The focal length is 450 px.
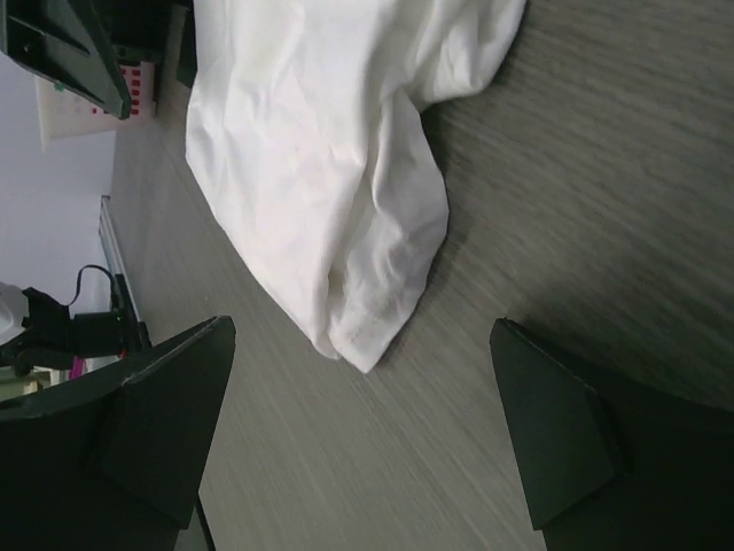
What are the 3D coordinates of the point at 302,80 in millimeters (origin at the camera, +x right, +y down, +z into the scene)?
(-27, -78, 179)

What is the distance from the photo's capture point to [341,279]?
0.618 feet

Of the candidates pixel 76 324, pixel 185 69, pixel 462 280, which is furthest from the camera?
pixel 76 324

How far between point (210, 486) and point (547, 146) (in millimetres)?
392

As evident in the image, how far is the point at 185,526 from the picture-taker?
0.114 meters

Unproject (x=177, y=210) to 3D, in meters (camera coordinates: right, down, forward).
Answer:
(-0.191, -0.064, 0.446)

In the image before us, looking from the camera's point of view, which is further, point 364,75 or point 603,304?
point 364,75

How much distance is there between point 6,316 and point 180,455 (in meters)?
0.524

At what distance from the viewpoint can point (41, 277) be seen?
834 millimetres

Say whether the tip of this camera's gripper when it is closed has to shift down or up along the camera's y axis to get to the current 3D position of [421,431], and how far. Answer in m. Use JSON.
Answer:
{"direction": "down", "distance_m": 0.046}

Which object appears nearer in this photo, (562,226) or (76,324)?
(562,226)

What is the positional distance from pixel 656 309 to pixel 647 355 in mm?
12

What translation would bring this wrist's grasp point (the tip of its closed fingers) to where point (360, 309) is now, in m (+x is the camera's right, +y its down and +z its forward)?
(-0.001, -0.004, 0.039)

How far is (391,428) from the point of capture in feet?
0.653

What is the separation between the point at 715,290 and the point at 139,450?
13.3 centimetres

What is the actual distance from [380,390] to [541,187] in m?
0.114

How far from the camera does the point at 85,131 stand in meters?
0.530

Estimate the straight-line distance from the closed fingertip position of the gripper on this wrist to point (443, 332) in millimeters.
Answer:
40

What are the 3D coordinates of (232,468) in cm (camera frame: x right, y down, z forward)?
(-10.7, 15.2, 35.1)

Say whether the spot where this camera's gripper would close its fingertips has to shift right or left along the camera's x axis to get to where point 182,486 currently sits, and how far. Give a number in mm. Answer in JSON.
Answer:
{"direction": "left", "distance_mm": 43}

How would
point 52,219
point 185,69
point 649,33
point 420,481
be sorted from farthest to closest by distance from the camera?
point 52,219 → point 185,69 → point 420,481 → point 649,33

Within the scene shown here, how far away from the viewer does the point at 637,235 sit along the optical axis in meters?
0.119

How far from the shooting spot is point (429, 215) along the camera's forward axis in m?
0.158

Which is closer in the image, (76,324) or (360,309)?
(360,309)

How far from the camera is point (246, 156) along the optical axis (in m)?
0.229

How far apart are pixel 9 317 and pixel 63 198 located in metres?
0.356

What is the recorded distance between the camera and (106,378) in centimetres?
9.1
